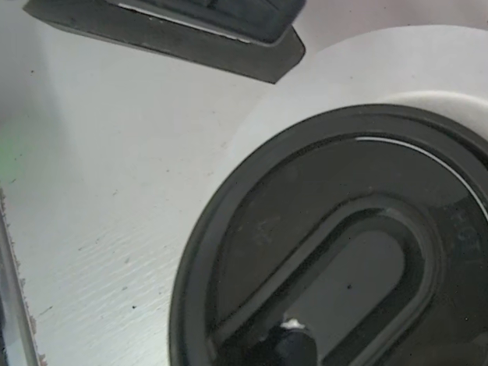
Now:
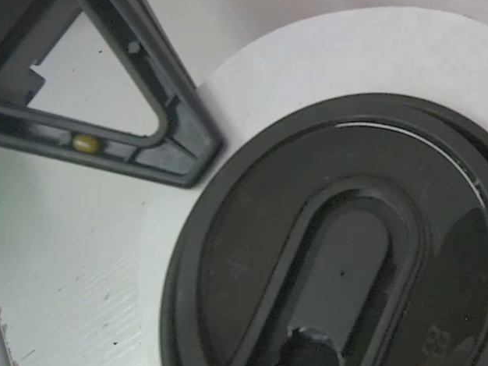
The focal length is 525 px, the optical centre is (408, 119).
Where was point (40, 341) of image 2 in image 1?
[59, 298]
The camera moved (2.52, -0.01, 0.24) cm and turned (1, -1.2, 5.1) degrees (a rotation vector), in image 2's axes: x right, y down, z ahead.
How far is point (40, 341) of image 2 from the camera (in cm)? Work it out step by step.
Same point in image 1: (59, 298)
Lens distortion: small, but non-square pixels can throw off triangulation
Estimated depth ≈ 28.7 cm
